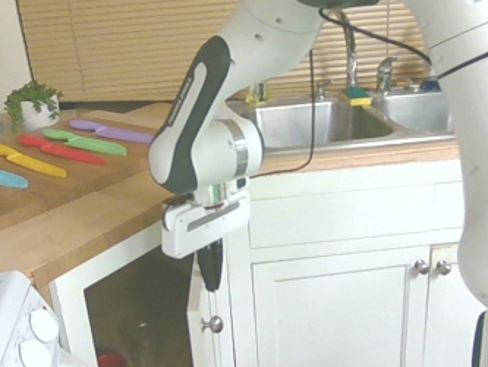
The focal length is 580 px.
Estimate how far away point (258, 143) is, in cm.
88.3
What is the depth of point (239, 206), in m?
1.058
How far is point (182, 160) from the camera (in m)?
0.810
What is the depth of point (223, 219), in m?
1.027
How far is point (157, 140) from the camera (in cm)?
84.2
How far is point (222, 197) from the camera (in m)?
0.977
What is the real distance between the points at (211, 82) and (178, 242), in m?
0.314
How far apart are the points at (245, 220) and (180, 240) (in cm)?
16.8
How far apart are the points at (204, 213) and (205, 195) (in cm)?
4.1
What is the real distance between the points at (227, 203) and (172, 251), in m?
0.148
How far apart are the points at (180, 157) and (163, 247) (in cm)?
21.1
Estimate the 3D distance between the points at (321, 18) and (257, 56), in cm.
8.9
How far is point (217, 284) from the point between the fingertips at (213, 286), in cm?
1.3
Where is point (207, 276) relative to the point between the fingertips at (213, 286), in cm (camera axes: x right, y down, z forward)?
-1.0, -2.2, -1.7
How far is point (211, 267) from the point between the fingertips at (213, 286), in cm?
4.7
